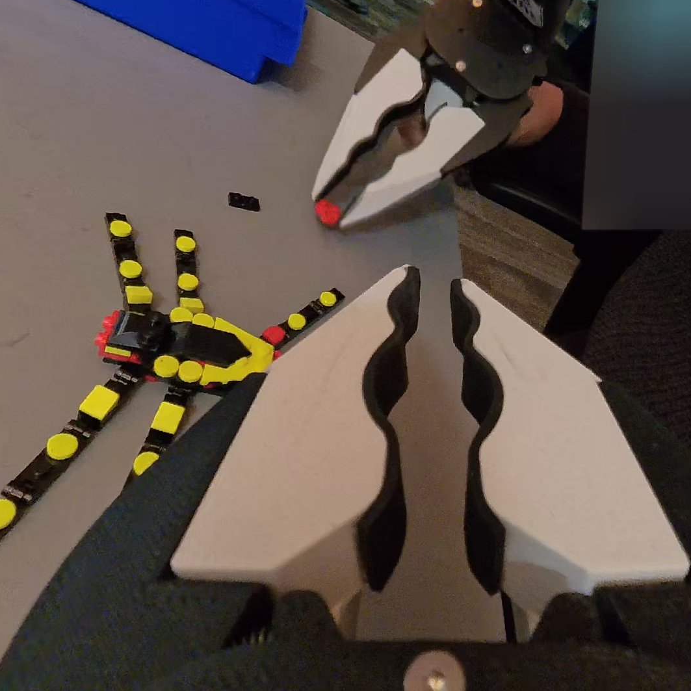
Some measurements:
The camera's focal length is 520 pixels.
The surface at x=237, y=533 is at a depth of 0.073 m.
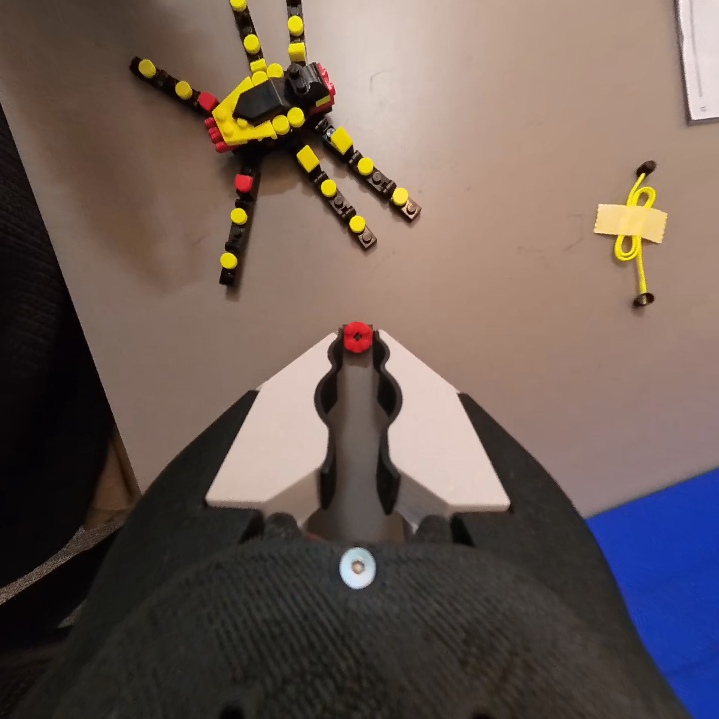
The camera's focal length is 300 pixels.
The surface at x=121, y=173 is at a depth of 0.169 m.
